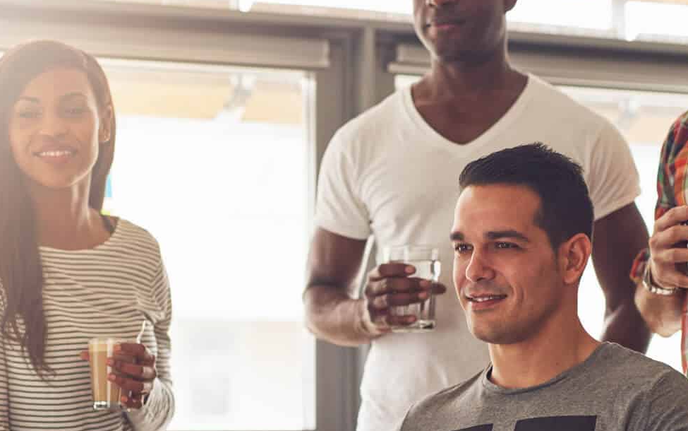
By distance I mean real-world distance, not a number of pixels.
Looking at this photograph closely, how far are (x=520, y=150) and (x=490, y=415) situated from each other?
406 millimetres

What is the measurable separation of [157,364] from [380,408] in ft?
1.52

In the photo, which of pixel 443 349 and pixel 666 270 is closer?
pixel 666 270

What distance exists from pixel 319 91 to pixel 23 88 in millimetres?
1146

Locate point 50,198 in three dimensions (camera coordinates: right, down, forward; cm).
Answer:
(-53, -3, 238)

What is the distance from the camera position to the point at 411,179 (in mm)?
2660

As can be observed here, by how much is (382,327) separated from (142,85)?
1207mm

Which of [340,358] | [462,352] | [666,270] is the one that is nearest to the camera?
[666,270]

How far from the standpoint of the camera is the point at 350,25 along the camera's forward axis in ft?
11.0

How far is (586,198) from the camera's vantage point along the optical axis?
201cm

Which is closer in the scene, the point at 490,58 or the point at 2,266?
the point at 2,266

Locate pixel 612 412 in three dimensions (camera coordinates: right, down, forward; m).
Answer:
(0.36, 0.26, 1.73)

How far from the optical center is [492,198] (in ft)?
6.38

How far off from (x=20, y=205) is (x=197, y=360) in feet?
3.46

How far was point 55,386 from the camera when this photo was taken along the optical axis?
2181mm

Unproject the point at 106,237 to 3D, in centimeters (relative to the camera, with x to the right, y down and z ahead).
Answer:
(-44, 4, 243)

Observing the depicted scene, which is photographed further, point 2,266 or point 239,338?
point 239,338

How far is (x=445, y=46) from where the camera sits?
8.84 feet

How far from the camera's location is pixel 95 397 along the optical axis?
2.13m

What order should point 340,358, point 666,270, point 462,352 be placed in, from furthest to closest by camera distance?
1. point 340,358
2. point 462,352
3. point 666,270

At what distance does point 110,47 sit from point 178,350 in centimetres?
76

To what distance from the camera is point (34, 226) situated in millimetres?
2320

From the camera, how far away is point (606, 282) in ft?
8.84
